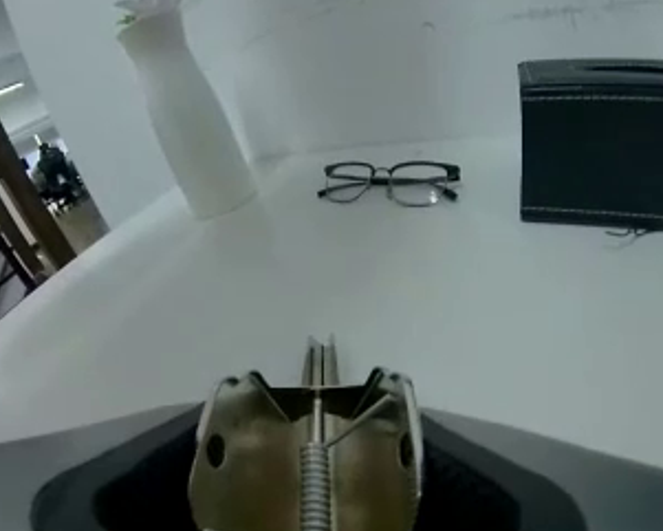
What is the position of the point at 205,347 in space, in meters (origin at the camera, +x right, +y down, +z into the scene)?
(-0.081, 0.054, 0.203)

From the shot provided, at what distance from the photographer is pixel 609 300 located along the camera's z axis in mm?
148

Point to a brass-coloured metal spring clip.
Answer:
(309, 512)

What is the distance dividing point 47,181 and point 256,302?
6721 millimetres

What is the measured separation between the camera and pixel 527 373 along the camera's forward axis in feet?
0.445

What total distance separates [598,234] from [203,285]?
0.960 feet

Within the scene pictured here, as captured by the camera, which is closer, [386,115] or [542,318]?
[542,318]

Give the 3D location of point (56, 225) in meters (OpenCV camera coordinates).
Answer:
(-1.720, -0.229, 1.672)

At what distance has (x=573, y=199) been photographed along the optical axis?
0.619 ft

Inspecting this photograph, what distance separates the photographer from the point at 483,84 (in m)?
0.331

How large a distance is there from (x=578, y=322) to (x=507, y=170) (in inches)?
7.37

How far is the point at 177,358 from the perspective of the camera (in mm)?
201

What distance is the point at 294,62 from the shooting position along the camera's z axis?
40.3cm

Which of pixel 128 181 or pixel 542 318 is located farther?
pixel 128 181

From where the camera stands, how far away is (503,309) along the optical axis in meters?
0.167

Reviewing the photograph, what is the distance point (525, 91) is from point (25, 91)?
5.575 meters

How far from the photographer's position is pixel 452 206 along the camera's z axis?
0.261 meters

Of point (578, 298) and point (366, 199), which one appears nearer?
point (578, 298)
